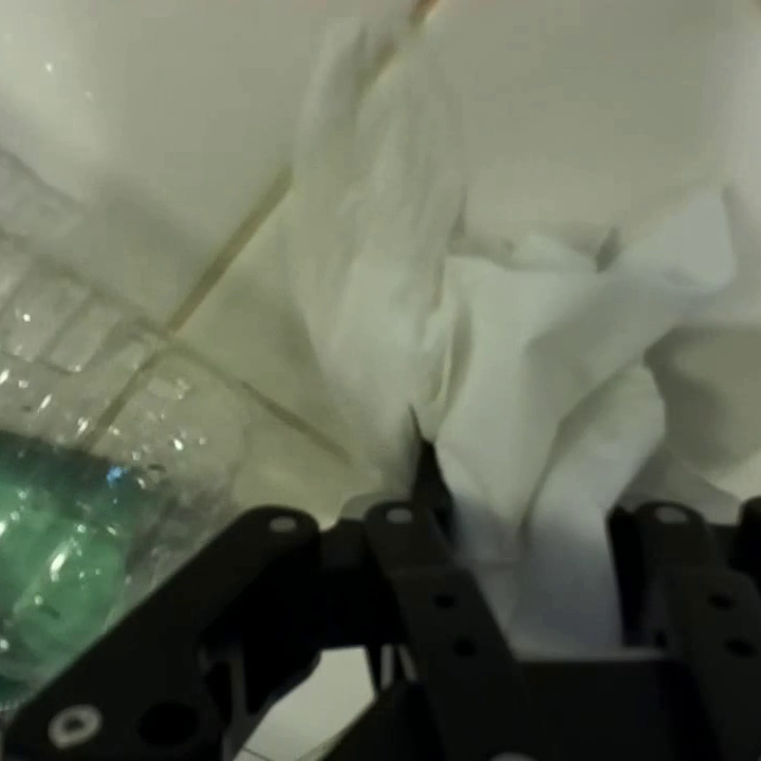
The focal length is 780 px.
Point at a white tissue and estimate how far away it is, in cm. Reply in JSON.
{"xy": [483, 339], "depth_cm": 13.6}
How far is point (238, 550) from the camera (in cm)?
11.6
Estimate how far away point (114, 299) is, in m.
0.152
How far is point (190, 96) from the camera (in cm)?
12.9
